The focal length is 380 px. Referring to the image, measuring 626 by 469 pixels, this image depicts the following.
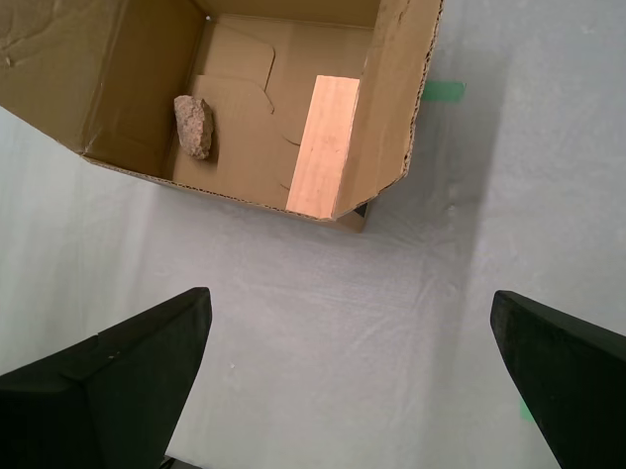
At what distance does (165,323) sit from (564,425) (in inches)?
3.40

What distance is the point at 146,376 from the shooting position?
0.243 feet

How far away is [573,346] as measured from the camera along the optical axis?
7.6cm

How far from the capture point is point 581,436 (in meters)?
0.075

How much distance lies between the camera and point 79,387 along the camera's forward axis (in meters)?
0.057

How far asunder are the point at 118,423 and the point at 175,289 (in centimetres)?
36.4

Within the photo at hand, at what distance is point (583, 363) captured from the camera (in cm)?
7.3

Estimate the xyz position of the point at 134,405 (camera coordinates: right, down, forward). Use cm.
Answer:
(-3.3, 3.1, 7.1)

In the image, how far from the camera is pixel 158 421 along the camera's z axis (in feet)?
0.262

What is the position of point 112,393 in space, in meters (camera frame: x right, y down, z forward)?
(-0.034, 0.027, 0.064)

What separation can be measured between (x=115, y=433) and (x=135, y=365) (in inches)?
0.44

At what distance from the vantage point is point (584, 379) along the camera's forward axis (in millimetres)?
73

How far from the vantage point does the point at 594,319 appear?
0.299 m

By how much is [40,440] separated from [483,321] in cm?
33.0

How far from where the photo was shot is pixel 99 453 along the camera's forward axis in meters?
0.062

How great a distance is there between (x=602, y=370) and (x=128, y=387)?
8.6 centimetres

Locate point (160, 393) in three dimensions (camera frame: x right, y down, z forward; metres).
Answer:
(-0.032, 0.033, 0.080)
